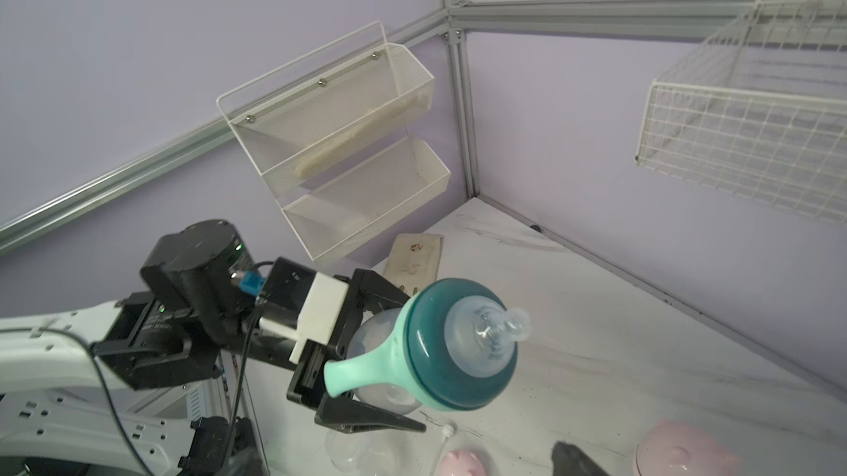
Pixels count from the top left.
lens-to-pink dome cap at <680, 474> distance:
28 centimeters
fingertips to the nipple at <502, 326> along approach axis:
7 centimeters
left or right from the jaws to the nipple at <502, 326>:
Right
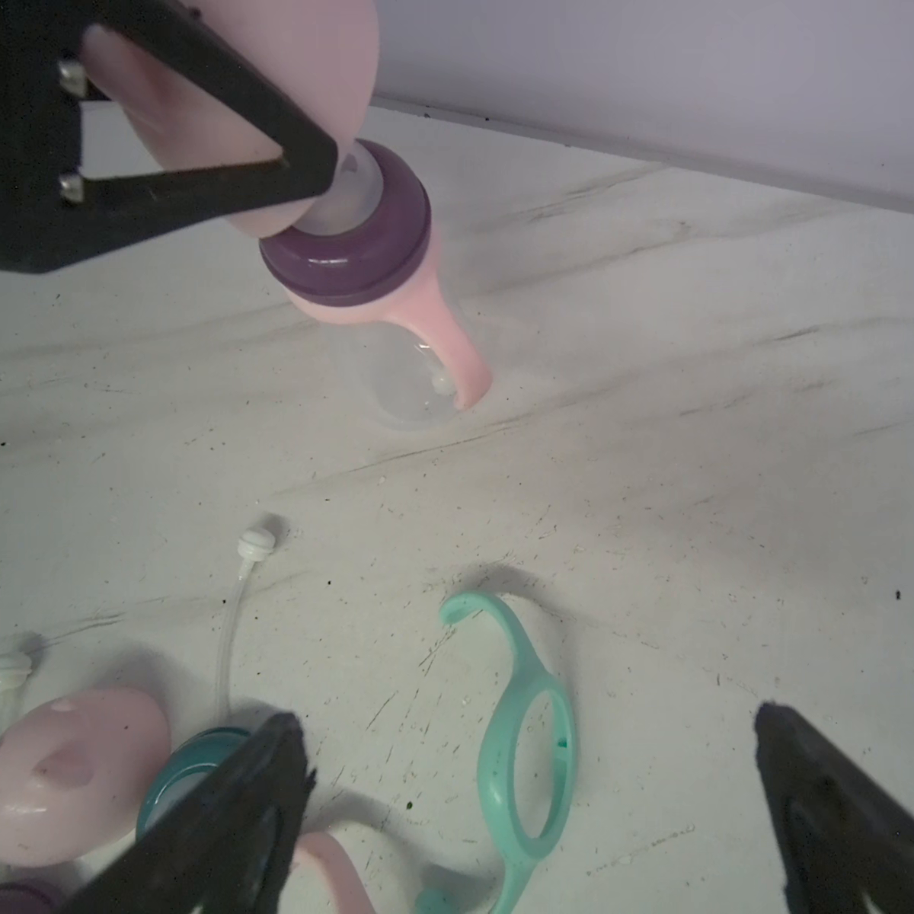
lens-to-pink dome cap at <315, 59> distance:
14 centimeters
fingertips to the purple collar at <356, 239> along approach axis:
14 centimeters
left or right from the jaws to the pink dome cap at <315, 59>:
Left
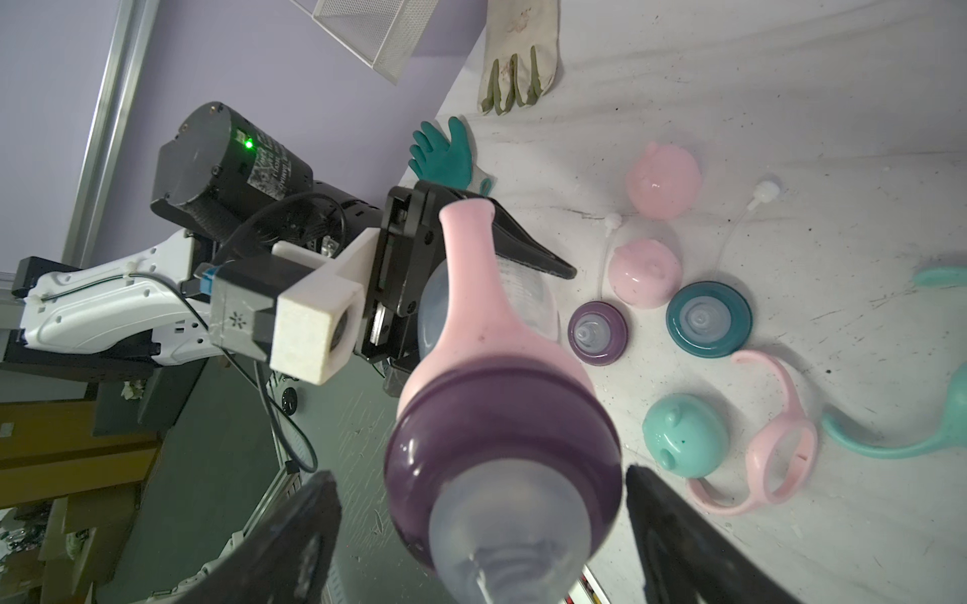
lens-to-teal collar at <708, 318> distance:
31 centimeters
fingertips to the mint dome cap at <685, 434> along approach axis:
15 centimeters
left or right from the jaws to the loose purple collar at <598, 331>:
Right
